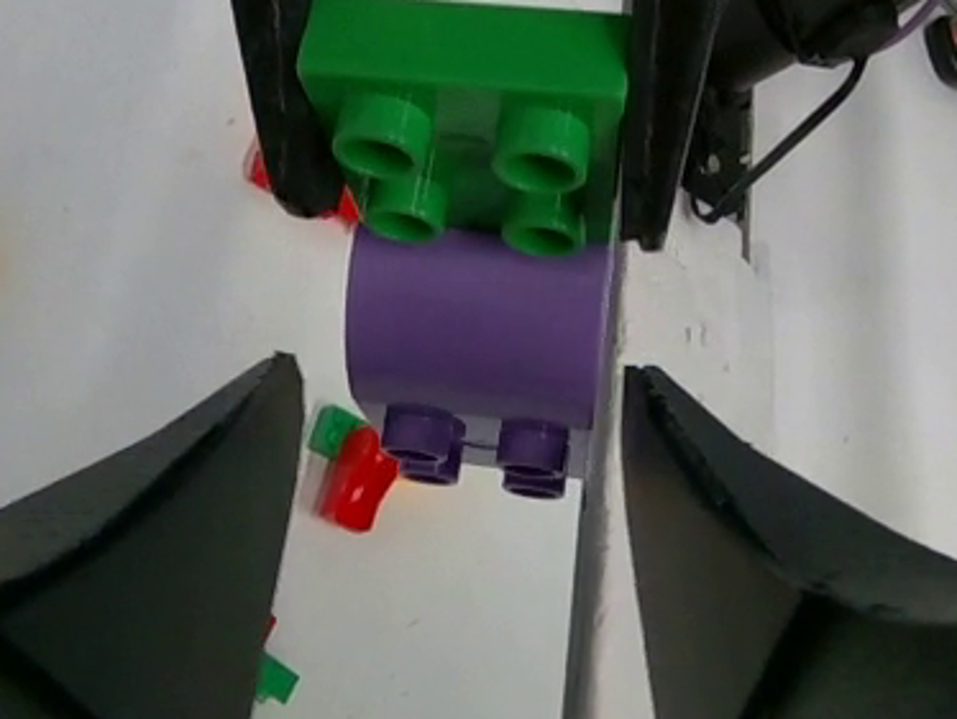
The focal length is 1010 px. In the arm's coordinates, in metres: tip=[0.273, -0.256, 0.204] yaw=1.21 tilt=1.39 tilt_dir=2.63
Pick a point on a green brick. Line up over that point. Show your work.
Green brick: at (469, 116)
Where the gripper would land: (53, 553)
Error right in the picture ≈ -0.037 m (measured parallel to the ground, though from here the point appears right of the landing spot)
Error up in the picture ≈ 0.004 m
Picture right, in the arm's axes = (cos(yaw), sin(yaw)) = (cos(1.21), sin(1.21)) = (0.353, 0.936)
Picture up, in the arm's axes = (-sin(yaw), cos(yaw)) = (-0.936, 0.353)
Move = error right · picture right + error up · picture up = -0.037 · (0.353, 0.936) + 0.004 · (-0.936, 0.353) = (-0.017, -0.033) m
New position = tip + move = (0.273, -0.256) + (-0.017, -0.033) = (0.256, -0.289) m
Distance to move = √((-0.017)² + (-0.033)²) = 0.037 m
Already lined up (within 0.02 m)? 0.037 ≥ 0.02, so no
